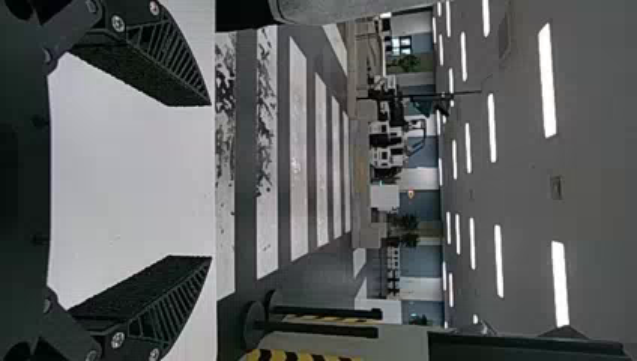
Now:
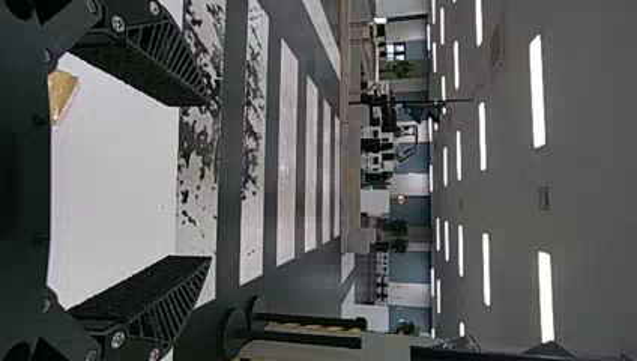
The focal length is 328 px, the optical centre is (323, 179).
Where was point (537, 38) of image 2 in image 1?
[545, 26]
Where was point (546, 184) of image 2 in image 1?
[558, 173]
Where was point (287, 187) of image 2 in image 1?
[299, 183]
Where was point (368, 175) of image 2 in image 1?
[377, 170]
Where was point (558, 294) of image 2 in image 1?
[572, 283]
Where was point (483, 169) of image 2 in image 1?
[493, 160]
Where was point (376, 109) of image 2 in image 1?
[383, 104]
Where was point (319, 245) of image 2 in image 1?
[331, 240]
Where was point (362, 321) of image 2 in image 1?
[377, 312]
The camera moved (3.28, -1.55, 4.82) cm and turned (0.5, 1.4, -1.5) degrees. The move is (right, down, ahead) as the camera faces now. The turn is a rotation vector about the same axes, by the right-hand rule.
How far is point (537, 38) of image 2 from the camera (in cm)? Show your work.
Match in image 1: (545, 26)
Lens distortion: small
Without the rotation = (545, 26) rotated by (-0.5, -1.4, 1.5) degrees = (536, 38)
Shift in x = 536 - 537 = -1 px, too small to triangulate
Estimated depth ~ 366.6 cm
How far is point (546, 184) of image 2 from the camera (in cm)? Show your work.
Match in image 1: (558, 173)
Lens distortion: small
Without the rotation = (558, 173) rotated by (-0.5, -1.4, 1.5) degrees = (546, 182)
Shift in y = 182 - 184 = -2 px, too small to triangulate
Estimated depth ~ 349.1 cm
